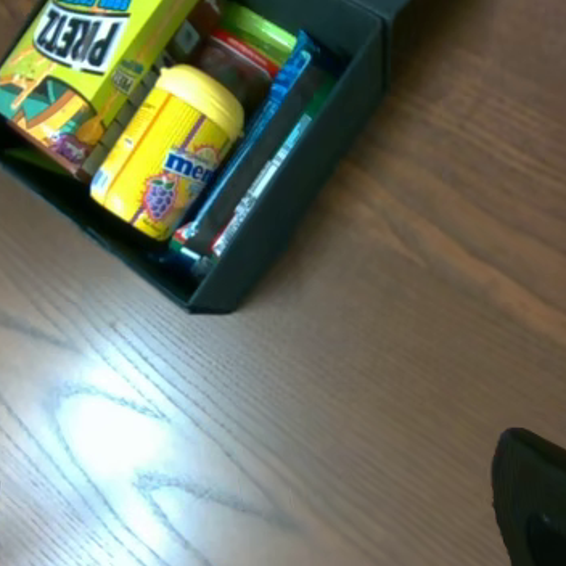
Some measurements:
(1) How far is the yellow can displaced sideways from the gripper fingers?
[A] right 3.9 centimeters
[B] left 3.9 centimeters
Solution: B
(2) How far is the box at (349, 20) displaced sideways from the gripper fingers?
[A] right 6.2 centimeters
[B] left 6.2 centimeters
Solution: A
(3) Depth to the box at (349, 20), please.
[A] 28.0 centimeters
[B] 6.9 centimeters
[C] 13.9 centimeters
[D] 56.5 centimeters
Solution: A
